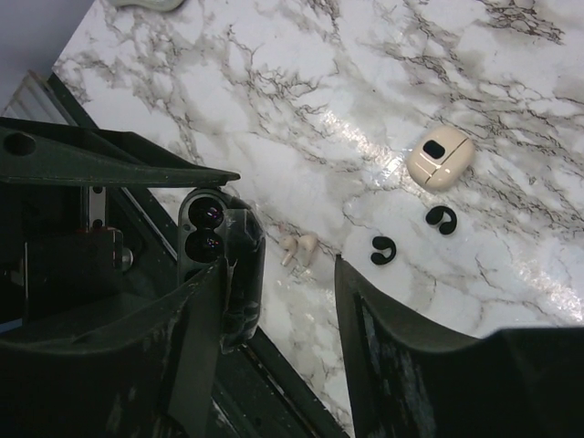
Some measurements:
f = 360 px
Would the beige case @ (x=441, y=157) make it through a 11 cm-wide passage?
Yes

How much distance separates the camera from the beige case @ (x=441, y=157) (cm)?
30.1 cm

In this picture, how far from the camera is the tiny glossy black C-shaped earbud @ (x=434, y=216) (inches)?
12.3 in

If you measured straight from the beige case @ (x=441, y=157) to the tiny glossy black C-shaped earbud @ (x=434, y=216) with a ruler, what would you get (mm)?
51 mm

